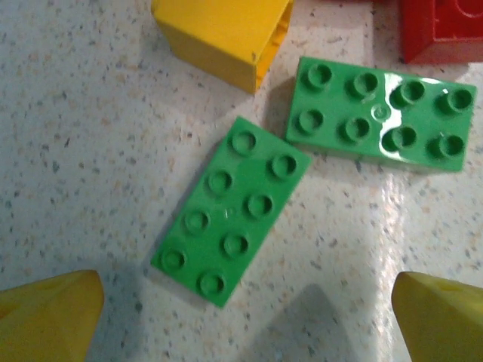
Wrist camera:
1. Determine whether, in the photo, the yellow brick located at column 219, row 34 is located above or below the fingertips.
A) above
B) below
A
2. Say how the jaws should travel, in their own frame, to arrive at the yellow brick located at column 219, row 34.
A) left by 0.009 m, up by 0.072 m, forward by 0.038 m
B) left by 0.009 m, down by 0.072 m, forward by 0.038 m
A
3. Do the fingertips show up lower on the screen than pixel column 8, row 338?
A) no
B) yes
A
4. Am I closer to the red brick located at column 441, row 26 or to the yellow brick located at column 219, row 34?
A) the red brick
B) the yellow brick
B
